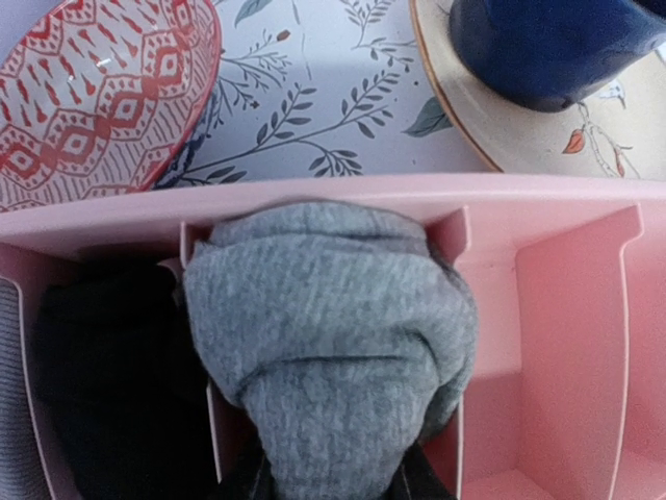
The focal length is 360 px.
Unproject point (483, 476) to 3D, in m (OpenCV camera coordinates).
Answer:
(0.073, 0.110, 0.133)

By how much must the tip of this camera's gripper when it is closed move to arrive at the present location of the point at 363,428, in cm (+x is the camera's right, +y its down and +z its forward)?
(0.6, -1.8, -3.4)

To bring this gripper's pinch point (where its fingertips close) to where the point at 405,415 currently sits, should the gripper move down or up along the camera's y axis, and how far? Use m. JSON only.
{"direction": "up", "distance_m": 0.019}

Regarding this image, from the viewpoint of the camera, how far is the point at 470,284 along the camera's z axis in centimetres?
14.4

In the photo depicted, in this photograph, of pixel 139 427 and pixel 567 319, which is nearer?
pixel 139 427

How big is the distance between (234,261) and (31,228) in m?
0.053

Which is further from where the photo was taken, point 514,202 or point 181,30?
point 181,30

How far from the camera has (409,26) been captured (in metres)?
0.165

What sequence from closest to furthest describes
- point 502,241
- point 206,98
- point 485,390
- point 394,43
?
point 206,98 → point 502,241 → point 485,390 → point 394,43

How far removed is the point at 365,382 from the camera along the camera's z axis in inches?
2.41

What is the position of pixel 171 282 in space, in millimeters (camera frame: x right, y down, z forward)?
(-41, 10, 85)

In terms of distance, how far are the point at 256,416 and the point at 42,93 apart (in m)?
0.172

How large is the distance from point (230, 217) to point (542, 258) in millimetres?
117

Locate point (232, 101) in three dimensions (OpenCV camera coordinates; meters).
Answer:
(-0.047, -0.069, 0.156)

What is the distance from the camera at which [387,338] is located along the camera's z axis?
0.206 ft

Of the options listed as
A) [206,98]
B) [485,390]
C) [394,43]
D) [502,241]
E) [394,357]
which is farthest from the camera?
[394,43]

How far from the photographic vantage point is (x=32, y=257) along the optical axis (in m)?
0.077

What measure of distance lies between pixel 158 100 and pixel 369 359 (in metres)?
0.148

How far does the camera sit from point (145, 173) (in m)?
0.137

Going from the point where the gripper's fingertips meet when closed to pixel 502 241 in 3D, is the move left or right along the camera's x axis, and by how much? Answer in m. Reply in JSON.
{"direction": "right", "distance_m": 0.062}

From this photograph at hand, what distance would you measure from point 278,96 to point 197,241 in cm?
11.0

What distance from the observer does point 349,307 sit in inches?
2.42

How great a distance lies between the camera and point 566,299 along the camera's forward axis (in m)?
0.109

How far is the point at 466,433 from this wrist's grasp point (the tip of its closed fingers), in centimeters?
8.1

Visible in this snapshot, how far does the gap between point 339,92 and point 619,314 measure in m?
0.147

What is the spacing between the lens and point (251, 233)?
0.066 meters
